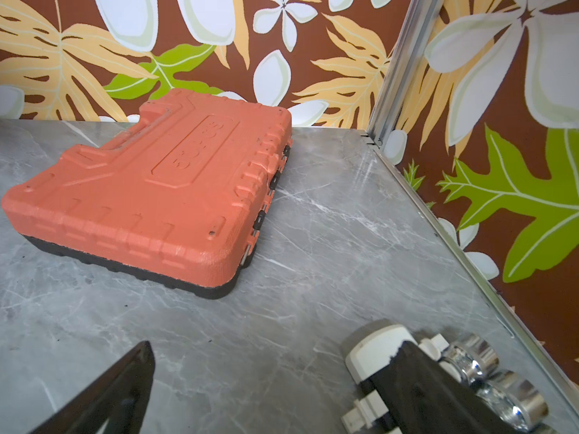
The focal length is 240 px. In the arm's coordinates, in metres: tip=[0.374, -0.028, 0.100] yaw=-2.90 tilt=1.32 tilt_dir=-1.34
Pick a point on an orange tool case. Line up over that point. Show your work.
Orange tool case: at (160, 195)
Where the gripper would land: (263, 416)
Gap right in the image ≈ -0.094 m
Gap up in the image ≈ 0.122 m
Image right, in the arm's axes = (cos(yaw), sin(yaw)) = (cos(-2.90), sin(-2.90)) = (-0.971, -0.239)
Image up, in the arm's axes = (-sin(yaw), cos(yaw)) = (0.239, -0.971)
Move = gap right × image right + gap up × image up = -0.094 × (-0.971, -0.239) + 0.122 × (0.239, -0.971) = (0.120, -0.096) m
New position = tip + move = (0.374, -0.028) + (0.120, -0.096) = (0.494, -0.124) m
Length of the move = √(0.120² + (-0.096)²) = 0.154 m
Lined up already (within 0.02 m)? 0.154 ≥ 0.02, so no
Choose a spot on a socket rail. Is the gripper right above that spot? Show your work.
Socket rail: at (473, 360)
Where the gripper would land: (263, 416)
Gap right in the image ≈ 0.141 m
Gap up in the image ≈ 0.028 m
Image right, in the arm's axes = (cos(yaw), sin(yaw)) = (cos(-2.90), sin(-2.90)) = (-0.971, -0.239)
Image up, in the arm's axes = (-sin(yaw), cos(yaw)) = (0.239, -0.971)
Move = gap right × image right + gap up × image up = 0.141 × (-0.971, -0.239) + 0.028 × (0.239, -0.971) = (-0.130, -0.061) m
New position = tip + move = (0.374, -0.028) + (-0.130, -0.061) = (0.244, -0.089) m
Length of the move = √((-0.130)² + (-0.061)²) = 0.144 m
Lined up (within 0.02 m)? 0.144 ≥ 0.02, so no
